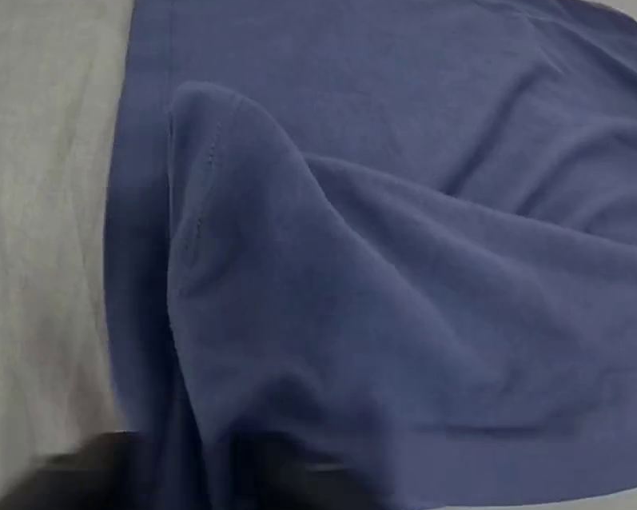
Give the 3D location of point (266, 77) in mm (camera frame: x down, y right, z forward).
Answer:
(-85, -22, 206)

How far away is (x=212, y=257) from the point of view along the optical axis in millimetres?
157

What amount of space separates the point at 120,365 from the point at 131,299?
2.2 centimetres

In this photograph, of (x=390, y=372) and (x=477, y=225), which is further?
(x=477, y=225)

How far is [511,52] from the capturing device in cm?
27.3

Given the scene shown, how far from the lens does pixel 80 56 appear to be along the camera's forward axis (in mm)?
164

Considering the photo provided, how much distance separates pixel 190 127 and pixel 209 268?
52 mm

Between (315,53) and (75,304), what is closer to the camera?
(75,304)

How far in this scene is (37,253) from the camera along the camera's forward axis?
12.6cm

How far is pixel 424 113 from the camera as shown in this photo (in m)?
0.223

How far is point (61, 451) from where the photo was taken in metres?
0.107

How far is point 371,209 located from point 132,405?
0.382 feet

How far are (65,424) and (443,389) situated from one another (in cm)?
13.4

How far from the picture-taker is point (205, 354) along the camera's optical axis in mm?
143

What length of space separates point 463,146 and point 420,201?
0.162 feet

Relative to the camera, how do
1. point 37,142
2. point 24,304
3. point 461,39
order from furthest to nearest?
point 461,39 → point 37,142 → point 24,304

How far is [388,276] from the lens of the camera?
0.173m

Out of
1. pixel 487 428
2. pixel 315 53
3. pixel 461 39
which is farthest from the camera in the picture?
pixel 461 39

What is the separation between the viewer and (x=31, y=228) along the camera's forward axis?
12.8 cm

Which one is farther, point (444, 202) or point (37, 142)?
point (444, 202)

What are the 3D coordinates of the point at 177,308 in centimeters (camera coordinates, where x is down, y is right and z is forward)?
(1.8, -4.7, 14.8)

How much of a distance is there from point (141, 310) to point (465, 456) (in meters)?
0.137

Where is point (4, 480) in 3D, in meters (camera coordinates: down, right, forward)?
(0.068, -0.085, 0.098)
